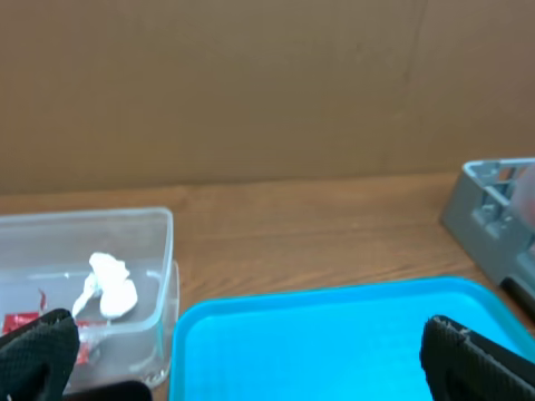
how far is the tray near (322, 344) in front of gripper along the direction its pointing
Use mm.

236mm

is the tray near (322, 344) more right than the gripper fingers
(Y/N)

Y

